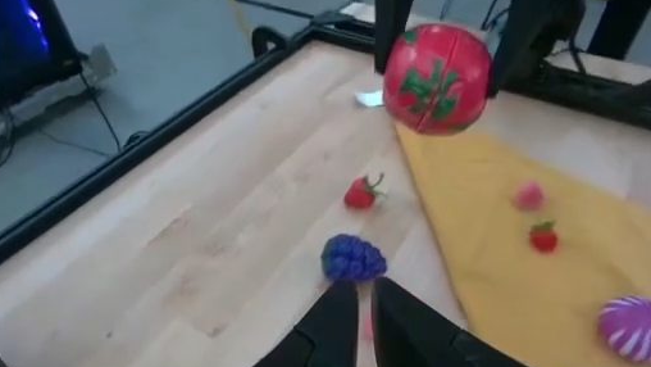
Which of the purple blackberry @ column 354, row 261 and the small strawberry @ column 363, row 194 is the closer one to the gripper's fingertips? Answer: purple blackberry
I need the purple striped ball @ column 638, row 329 lined up with the gripper without moving the gripper. Should I move it left or right, as it appears in the image? Answer: left
Is the purple striped ball @ column 638, row 329 down or up from the purple blackberry @ column 354, row 261, going by the image? Answer: down
